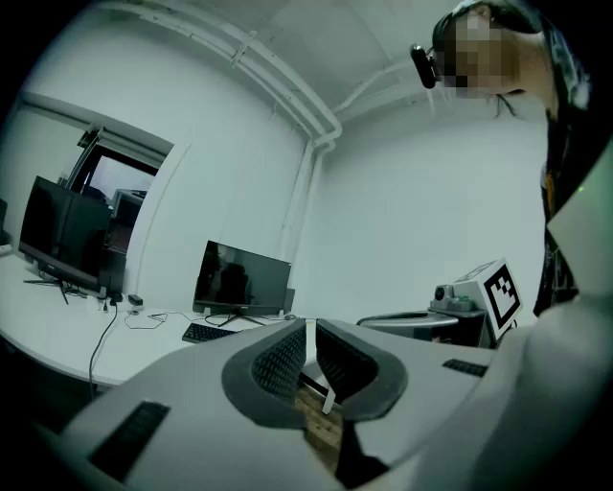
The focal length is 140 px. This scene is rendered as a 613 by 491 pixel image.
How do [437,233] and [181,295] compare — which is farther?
[437,233]

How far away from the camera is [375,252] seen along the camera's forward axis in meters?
1.139

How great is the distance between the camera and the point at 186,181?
76.7 cm

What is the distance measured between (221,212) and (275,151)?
2.803 ft

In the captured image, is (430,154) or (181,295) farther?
(430,154)

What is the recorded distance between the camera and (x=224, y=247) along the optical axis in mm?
791

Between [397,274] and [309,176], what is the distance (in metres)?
1.442

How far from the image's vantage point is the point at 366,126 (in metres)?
1.543

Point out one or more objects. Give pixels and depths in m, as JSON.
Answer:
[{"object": "keyboard", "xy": [213, 333], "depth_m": 0.553}]

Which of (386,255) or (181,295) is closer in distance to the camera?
(181,295)

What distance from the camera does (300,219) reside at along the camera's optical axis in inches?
60.68

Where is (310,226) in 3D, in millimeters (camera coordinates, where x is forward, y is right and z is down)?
(1588, 13, -219)

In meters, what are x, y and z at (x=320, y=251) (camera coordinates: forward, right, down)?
(1.454, 0.109, 0.052)

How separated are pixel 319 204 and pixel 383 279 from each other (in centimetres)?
104.8

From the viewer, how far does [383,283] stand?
3.424ft

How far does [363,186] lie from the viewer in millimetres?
1355

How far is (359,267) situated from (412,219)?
591mm

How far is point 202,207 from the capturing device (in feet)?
2.836
